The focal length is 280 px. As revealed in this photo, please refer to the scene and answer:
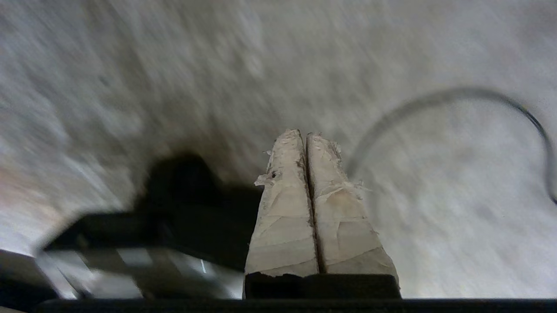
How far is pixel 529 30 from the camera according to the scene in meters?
0.337

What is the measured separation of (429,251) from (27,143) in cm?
92.0

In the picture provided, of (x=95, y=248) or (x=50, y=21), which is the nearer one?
(x=95, y=248)

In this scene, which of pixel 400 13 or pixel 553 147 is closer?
pixel 400 13

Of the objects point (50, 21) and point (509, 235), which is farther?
point (509, 235)

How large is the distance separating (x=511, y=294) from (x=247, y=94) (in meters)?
0.719

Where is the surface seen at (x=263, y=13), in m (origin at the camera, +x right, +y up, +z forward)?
(-0.021, 0.201, 0.384)

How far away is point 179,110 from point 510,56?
1.643 feet

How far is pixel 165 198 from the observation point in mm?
444

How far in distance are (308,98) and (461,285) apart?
0.565 metres

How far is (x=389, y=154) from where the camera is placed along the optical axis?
18.28 inches

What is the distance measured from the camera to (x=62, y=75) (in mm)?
506

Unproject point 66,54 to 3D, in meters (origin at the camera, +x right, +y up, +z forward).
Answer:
(-0.367, 0.181, 0.479)

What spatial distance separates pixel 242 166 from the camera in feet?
1.783

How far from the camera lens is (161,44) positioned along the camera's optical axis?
43.7cm

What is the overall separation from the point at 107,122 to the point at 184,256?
1.233 feet

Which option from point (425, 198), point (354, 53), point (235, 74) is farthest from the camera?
point (425, 198)

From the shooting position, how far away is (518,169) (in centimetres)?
44.1

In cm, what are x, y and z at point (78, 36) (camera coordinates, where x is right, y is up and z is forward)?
(-32.9, 20.2, 45.6)

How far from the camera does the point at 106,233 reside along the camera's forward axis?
1.179 ft

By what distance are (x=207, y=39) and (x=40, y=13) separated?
28.3cm

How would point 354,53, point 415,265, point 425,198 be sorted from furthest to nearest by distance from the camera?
point 415,265 > point 425,198 > point 354,53

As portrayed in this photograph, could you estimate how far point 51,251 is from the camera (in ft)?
1.168
